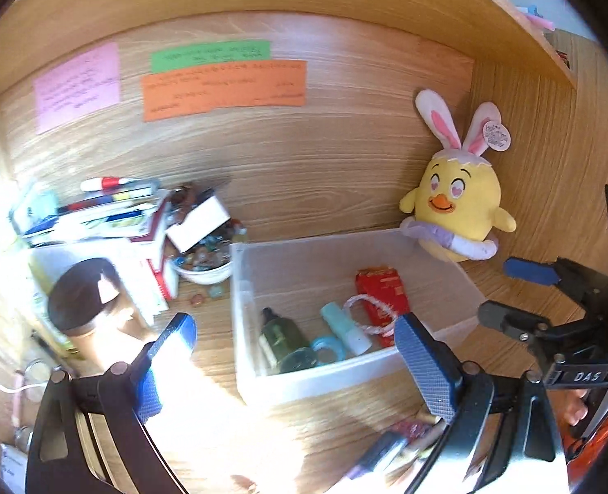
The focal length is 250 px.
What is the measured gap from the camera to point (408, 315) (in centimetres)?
10.3

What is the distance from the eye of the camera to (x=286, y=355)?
0.656ft

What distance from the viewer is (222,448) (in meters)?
0.165

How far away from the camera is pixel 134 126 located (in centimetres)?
23.7

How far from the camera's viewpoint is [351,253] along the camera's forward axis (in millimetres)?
317

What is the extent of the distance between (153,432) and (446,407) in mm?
252

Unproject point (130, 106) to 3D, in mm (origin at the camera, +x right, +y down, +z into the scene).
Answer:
(-212, -174, 219)

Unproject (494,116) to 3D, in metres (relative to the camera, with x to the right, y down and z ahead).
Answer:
(0.316, -0.213, 0.282)

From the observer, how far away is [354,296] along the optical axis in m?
0.298

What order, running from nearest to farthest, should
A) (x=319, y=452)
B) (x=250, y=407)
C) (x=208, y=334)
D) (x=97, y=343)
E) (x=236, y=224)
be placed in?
(x=97, y=343), (x=319, y=452), (x=250, y=407), (x=208, y=334), (x=236, y=224)

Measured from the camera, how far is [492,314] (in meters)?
0.124

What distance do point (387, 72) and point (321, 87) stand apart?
10.6 centimetres

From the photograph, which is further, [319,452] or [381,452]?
[319,452]

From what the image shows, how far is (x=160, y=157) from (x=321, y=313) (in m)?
0.284

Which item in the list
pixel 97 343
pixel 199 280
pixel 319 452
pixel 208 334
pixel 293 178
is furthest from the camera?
pixel 293 178

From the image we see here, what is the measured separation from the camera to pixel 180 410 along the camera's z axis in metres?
0.187

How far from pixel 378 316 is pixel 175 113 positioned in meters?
0.348

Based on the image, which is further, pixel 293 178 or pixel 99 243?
pixel 293 178

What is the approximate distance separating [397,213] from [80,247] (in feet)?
1.599

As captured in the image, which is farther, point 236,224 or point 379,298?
point 236,224

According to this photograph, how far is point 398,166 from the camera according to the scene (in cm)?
39.4

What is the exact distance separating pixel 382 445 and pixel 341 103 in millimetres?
394

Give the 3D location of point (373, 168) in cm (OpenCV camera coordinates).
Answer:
(11.2, -12.6, 38.3)
